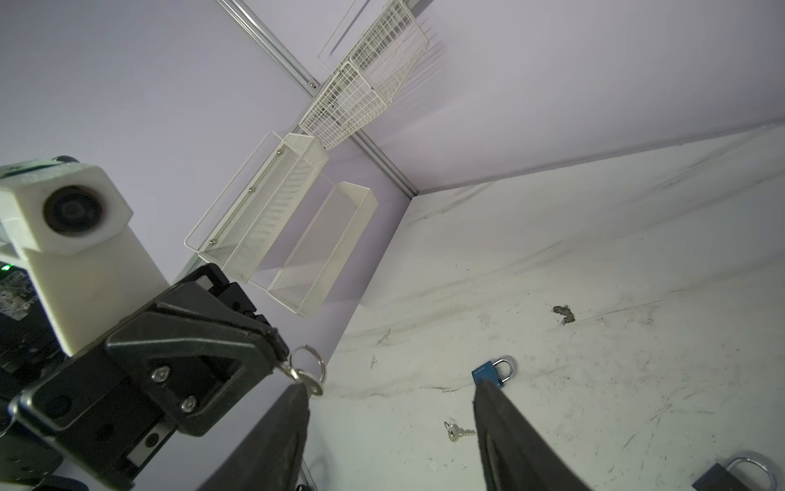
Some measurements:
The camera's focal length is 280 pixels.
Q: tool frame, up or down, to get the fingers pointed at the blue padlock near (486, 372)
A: Down.
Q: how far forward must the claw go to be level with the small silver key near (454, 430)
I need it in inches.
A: About 7.1 in.
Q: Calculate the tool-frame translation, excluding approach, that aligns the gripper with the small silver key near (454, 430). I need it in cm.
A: Right 10.1 cm, down 33.5 cm.
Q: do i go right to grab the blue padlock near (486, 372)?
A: Yes.
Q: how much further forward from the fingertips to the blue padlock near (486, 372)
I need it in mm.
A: About 216 mm.
